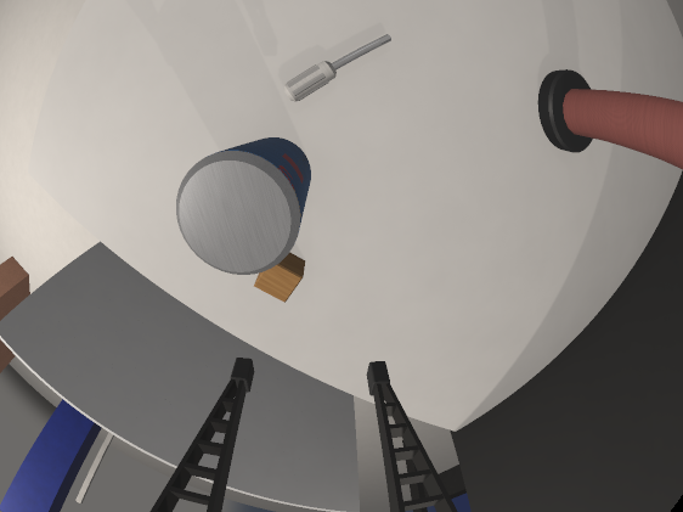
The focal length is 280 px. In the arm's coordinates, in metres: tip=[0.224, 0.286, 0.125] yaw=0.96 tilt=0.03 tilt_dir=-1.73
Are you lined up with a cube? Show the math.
Cube: at (282, 277)
Going straight down, the gripper lands at: (317, 247)
Offset right in the image ~ -0.029 m
Offset up in the image ~ -0.016 m
Image right, in the arm's axes = (cos(yaw), sin(yaw)) = (cos(0.96), sin(0.96)) = (0.574, 0.819)
Image up, in the arm's axes = (-sin(yaw), cos(yaw)) = (-0.819, 0.574)
Move = offset right * image right + offset up * image up = -0.029 * (0.574, 0.819) + (-0.016) * (-0.819, 0.574) = (-0.004, -0.033) m
Goal = tip + move = (0.224, 0.286) + (-0.004, -0.033) = (0.220, 0.253) m
Length of the move = sqrt((-0.004)**2 + (-0.033)**2) = 0.033 m
Lined up (within 0.02 m)? 0.033 >= 0.02, so no
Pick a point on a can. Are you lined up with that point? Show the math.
Can: at (244, 204)
Going straight down, the gripper lands at: (317, 247)
Offset right in the image ~ -0.033 m
Offset up in the image ~ 0.078 m
Image right, in the arm's axes = (cos(yaw), sin(yaw)) = (cos(0.96), sin(0.96)) = (0.574, 0.819)
Image up, in the arm's axes = (-sin(yaw), cos(yaw)) = (-0.819, 0.574)
Move = offset right * image right + offset up * image up = -0.033 * (0.574, 0.819) + 0.078 * (-0.819, 0.574) = (-0.083, 0.018) m
Goal = tip + move = (0.224, 0.286) + (-0.083, 0.018) = (0.141, 0.304) m
Length of the move = sqrt((-0.083)**2 + 0.018**2) = 0.085 m
Lined up (within 0.02 m)? 0.085 >= 0.02, so no
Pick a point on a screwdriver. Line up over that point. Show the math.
Screwdriver: at (326, 72)
Going straight down, the gripper lands at: (317, 247)
Offset right in the image ~ 0.003 m
Offset up in the image ~ 0.157 m
Image right, in the arm's axes = (cos(yaw), sin(yaw)) = (cos(0.96), sin(0.96)) = (0.574, 0.819)
Image up, in the arm's axes = (-sin(yaw), cos(yaw)) = (-0.819, 0.574)
Move = offset right * image right + offset up * image up = 0.003 * (0.574, 0.819) + 0.157 * (-0.819, 0.574) = (-0.127, 0.093) m
Goal = tip + move = (0.224, 0.286) + (-0.127, 0.093) = (0.097, 0.379) m
Length of the move = sqrt((-0.127)**2 + 0.093**2) = 0.157 m
Lined up before moving (within 0.02 m)? 0.157 >= 0.02, so no
